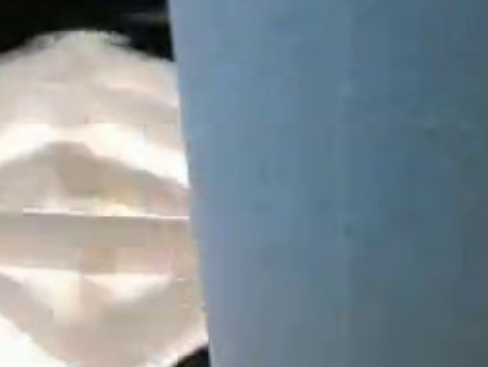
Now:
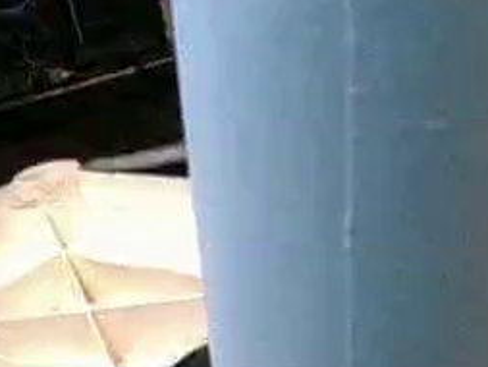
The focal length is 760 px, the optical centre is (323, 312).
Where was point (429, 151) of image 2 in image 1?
moved
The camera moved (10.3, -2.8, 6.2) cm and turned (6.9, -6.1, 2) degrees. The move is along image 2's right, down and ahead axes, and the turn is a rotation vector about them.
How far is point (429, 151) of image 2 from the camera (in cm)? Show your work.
Match in image 1: it moved, so can't triangulate
Depth by eye ≈ 4.6 cm
